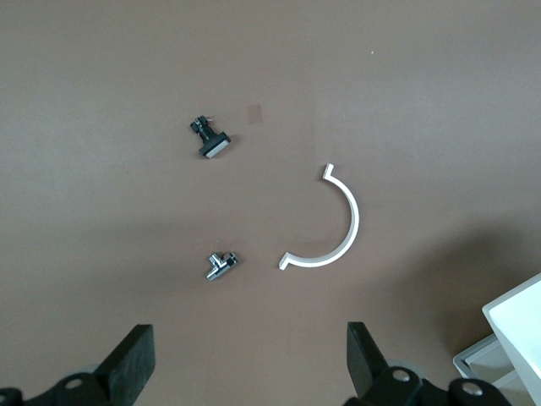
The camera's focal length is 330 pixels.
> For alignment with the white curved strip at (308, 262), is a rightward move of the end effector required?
Yes
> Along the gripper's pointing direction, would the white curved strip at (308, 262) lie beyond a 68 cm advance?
No
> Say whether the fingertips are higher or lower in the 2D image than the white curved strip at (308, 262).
Lower
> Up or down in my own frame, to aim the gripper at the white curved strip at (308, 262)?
Down
